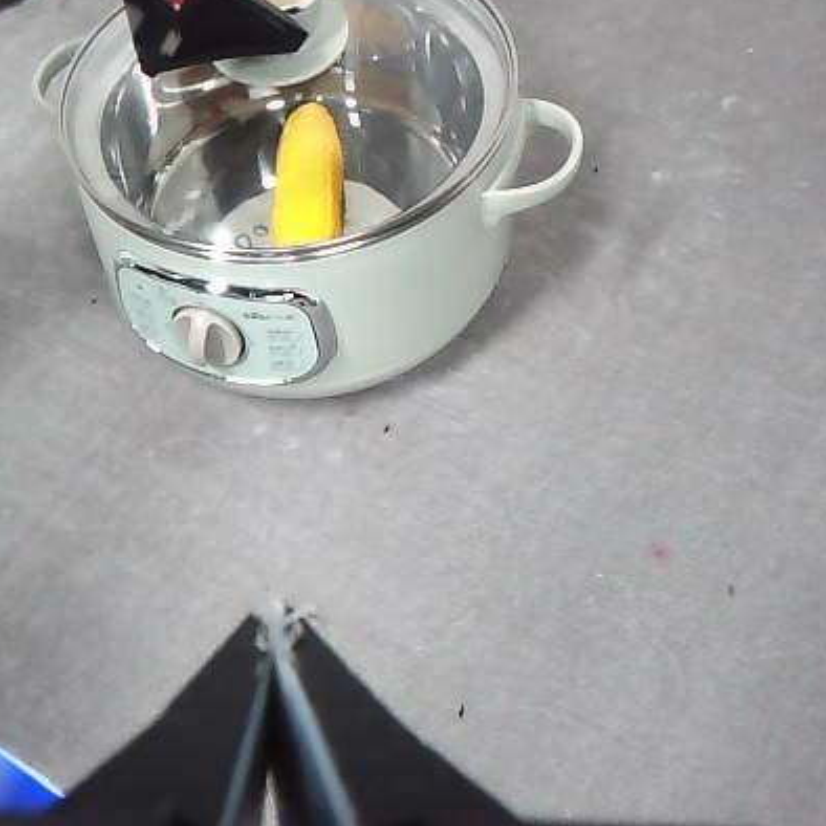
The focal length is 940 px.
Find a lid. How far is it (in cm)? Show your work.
Location: (418, 70)
Edge pixels: (80, 179), (510, 39)
Span in the image = sqrt((510 - 80)**2 + (179 - 39)**2) = 452 px
Physical span ~ 23.4 cm
Depth = focal length * physical span / span in the image = 940 * 23.4 / 452 = 48.7 cm
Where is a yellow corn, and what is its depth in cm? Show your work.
Location: (311, 168)
Edge pixels: (277, 174), (342, 174)
Span in the image = 342 - 277 = 65 px
Physical span ~ 3.9 cm
Depth = focal length * physical span / span in the image = 940 * 3.9 / 65 = 56.4 cm
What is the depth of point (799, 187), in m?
0.59
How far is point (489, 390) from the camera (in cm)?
54.6
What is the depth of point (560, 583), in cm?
48.3
